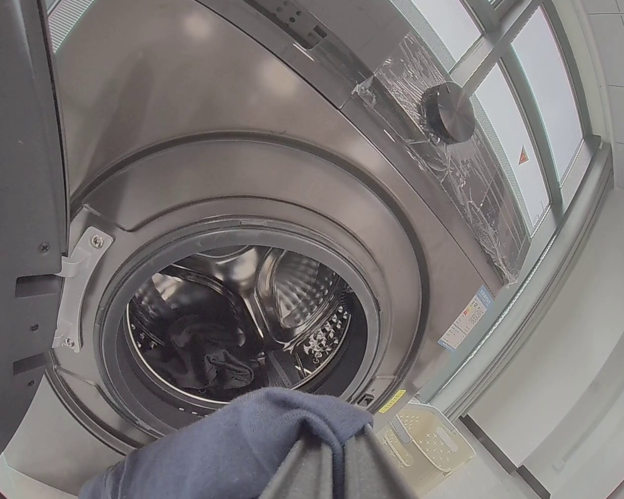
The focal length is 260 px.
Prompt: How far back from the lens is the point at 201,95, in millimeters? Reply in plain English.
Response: The camera sees the point at 201,95 at a depth of 166 mm.

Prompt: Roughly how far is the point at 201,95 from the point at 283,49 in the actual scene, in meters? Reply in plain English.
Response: The Euclidean distance from the point at 201,95 to the point at 283,49 measures 0.068 m.

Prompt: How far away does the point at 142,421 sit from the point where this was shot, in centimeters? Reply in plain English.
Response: The depth of the point at 142,421 is 23.5 cm.

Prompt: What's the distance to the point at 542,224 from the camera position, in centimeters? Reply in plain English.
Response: In this image, the depth of the point at 542,224 is roughly 166.7 cm.

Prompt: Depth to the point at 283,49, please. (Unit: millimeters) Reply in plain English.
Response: The point at 283,49 sits 167 mm from the camera.

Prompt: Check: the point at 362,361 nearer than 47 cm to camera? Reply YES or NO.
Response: YES

